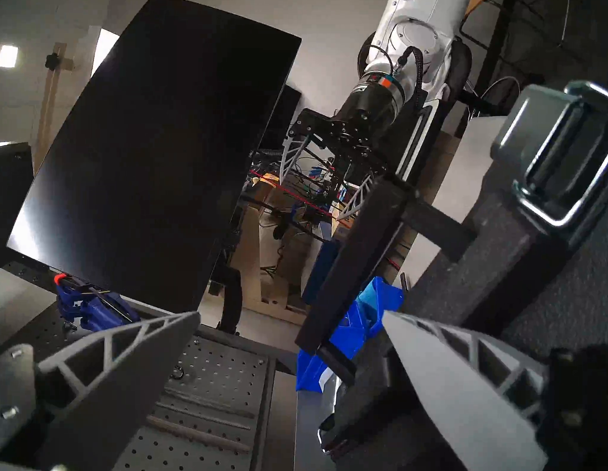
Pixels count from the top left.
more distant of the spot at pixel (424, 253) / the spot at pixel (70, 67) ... the spot at pixel (70, 67)
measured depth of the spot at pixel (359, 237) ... 0.16 m
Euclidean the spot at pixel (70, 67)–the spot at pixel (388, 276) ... 1.16 m
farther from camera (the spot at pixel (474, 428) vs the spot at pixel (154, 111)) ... the spot at pixel (154, 111)
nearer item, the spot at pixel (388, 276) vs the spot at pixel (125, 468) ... the spot at pixel (125, 468)
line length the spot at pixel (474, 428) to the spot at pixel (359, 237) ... 0.11 m
